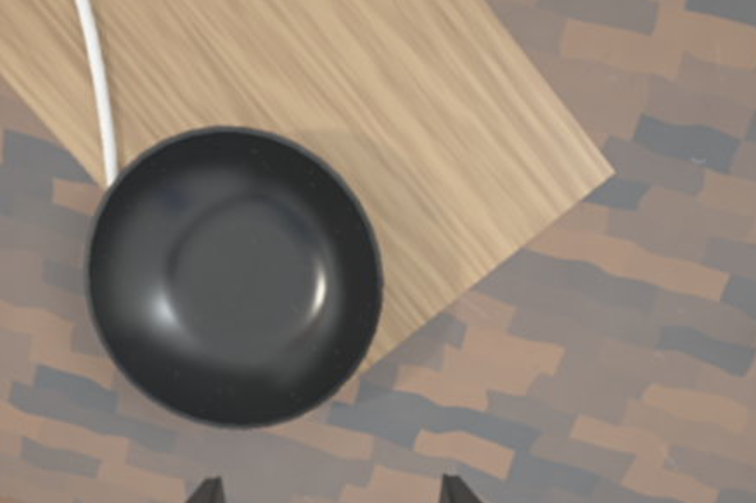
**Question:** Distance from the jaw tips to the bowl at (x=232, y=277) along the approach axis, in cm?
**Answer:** I'd say 21.2 centimeters.

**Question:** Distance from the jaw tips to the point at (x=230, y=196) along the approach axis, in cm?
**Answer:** I'd say 22.6 centimeters.

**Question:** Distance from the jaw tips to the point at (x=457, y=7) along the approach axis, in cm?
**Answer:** I'd say 26.0 centimeters.

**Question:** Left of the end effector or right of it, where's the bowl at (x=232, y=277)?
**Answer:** I'm going with left.

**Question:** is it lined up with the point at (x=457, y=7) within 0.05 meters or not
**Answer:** no

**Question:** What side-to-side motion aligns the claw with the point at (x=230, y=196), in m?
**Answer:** Just about 0.060 meters to the left.

